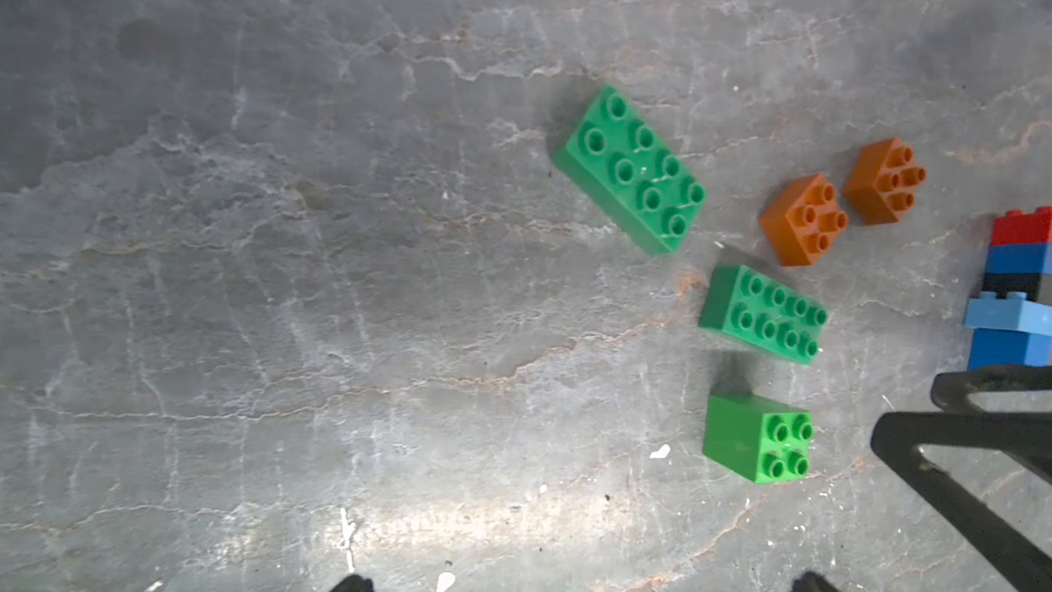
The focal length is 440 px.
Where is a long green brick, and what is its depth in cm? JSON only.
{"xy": [614, 156], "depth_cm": 17.6}
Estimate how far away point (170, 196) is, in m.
0.139
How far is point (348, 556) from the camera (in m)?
0.172
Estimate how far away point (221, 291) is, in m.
0.147
